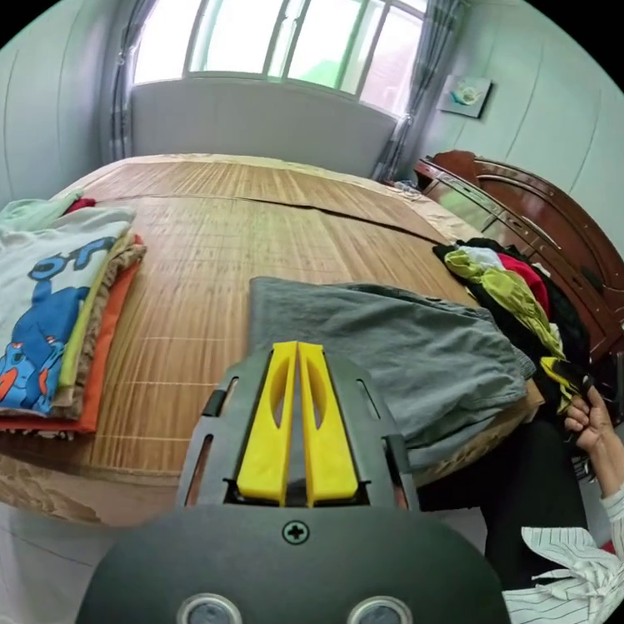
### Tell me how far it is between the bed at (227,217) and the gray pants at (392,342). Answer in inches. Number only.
23.1

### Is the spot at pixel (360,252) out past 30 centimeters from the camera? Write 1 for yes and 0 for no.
1

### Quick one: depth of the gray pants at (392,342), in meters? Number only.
0.419

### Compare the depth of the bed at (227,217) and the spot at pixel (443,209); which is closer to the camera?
bed at (227,217)

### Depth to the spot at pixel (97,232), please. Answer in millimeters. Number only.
287

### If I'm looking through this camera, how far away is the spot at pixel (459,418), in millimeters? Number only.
328

